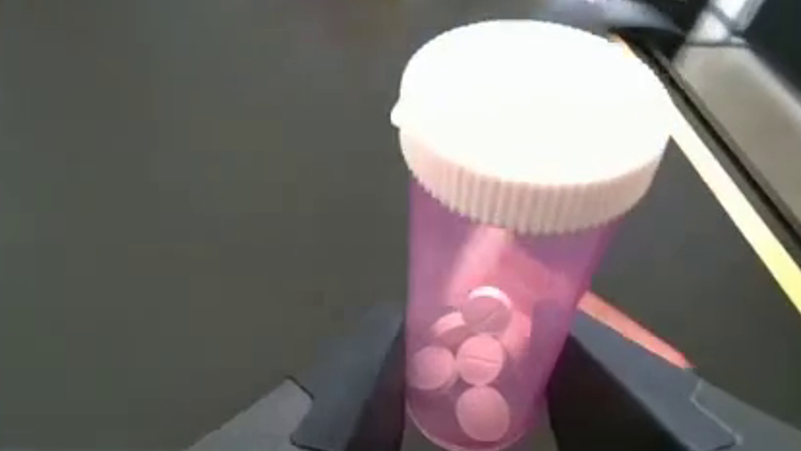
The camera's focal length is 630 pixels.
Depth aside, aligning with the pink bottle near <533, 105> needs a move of 0.1 inches right and 1.8 inches up.
